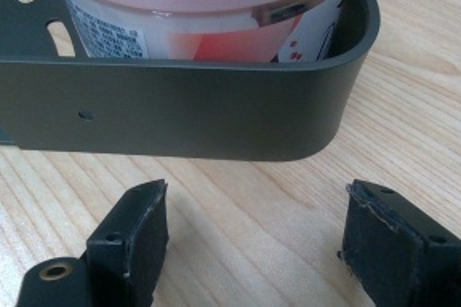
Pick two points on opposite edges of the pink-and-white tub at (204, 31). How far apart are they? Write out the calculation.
True span: about 7.5 cm
Edges: (77, 31), (332, 31)
Span in the image = 332 - 77 = 255 px
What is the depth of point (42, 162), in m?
0.126
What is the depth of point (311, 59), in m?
0.108
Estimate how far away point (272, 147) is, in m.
0.118
